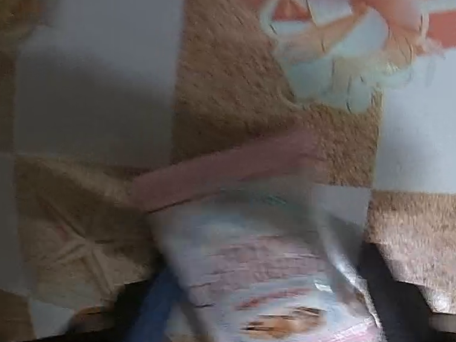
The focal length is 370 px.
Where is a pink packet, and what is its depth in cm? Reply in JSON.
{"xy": [237, 225], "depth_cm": 10.8}
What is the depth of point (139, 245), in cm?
12.9
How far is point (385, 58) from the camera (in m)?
0.120
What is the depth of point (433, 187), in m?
0.126
